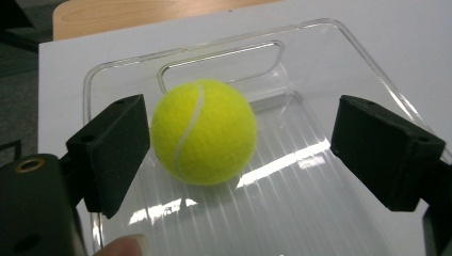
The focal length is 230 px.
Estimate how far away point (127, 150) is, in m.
0.08
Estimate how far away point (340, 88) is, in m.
0.22
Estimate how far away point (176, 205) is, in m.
0.17
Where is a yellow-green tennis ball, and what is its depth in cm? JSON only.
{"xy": [203, 130], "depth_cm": 12.5}
